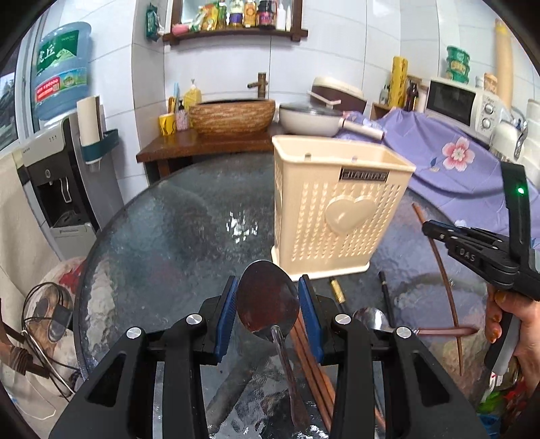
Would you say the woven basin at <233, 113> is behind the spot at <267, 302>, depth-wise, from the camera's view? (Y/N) Y.
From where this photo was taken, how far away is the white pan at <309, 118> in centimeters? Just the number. 71.8
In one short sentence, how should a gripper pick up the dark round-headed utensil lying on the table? Grip it gently by its long, thin handle and keep it level while lifting.
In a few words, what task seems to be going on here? Handling kitchen utensils on a table
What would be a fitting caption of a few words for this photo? Robot grippers at a cluttered kitchen table
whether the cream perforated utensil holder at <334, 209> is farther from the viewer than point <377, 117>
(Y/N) N.
